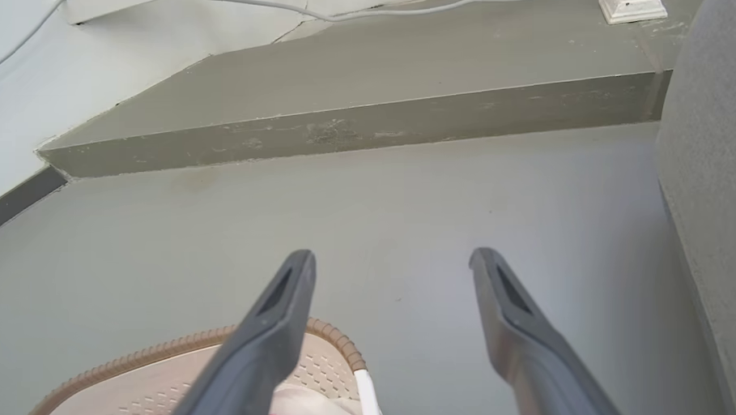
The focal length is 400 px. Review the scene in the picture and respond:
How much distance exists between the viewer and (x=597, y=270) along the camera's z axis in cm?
38.4

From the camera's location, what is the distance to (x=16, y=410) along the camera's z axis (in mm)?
470

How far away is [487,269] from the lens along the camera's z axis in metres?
0.09

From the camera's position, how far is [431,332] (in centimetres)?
39.1

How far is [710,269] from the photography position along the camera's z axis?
23.7 cm

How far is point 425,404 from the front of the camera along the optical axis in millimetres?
348

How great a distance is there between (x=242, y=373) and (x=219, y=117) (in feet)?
2.04

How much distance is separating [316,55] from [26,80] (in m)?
0.49

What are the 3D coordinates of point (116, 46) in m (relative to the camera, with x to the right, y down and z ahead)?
(-0.454, -0.290, 0.726)

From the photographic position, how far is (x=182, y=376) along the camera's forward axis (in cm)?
29.9

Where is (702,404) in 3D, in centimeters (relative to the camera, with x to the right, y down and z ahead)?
(26.3, 15.4, 28.6)

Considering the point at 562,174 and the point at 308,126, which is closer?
the point at 562,174

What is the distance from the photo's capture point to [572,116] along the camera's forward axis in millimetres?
503

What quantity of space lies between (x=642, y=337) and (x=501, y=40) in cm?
42.5

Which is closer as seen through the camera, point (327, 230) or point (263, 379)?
point (263, 379)

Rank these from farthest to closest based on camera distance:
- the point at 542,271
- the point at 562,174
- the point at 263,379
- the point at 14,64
the point at 14,64, the point at 562,174, the point at 542,271, the point at 263,379

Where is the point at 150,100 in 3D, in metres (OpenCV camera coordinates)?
(-0.406, -0.200, 0.753)

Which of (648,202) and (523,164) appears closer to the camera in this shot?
(648,202)

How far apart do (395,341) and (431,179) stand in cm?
22.5

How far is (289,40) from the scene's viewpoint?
0.77m

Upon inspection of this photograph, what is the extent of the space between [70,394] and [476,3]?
28.45 inches

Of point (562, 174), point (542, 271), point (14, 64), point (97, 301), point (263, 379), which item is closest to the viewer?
point (263, 379)

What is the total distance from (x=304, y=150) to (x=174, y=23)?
39.3cm
